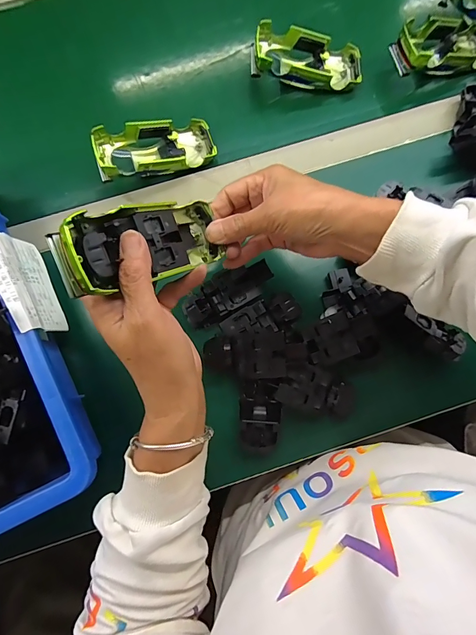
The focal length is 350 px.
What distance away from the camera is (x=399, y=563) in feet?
0.604

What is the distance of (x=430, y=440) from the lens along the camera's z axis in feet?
1.389

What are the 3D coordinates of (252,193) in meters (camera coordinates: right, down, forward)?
(0.013, -0.107, 0.298)

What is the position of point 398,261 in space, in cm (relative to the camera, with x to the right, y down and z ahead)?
(12.1, -4.2, 26.0)

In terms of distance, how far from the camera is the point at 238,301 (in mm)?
358

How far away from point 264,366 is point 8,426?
9.34 inches

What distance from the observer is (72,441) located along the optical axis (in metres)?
0.280

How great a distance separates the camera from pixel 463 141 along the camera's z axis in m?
0.379

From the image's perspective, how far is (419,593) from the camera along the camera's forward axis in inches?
6.56

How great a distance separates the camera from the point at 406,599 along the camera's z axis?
0.164 meters

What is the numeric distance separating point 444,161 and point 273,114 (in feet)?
0.722

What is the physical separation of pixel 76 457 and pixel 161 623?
13.9 centimetres

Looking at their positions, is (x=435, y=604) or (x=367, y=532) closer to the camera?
(x=435, y=604)

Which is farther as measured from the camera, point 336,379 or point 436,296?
point 336,379

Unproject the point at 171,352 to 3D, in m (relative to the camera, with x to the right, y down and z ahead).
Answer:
(-0.044, 0.023, 0.229)

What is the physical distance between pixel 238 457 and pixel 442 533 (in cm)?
21.3

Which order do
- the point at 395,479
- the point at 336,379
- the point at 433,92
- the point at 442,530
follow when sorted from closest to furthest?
the point at 442,530
the point at 395,479
the point at 336,379
the point at 433,92

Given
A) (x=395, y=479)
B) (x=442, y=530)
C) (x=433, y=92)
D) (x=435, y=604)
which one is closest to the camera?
(x=435, y=604)

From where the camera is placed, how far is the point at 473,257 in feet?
0.762

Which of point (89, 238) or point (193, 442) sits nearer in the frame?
point (89, 238)

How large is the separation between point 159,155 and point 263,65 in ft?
0.510

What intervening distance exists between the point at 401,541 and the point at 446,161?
0.416 meters

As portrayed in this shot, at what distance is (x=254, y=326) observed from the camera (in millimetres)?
358
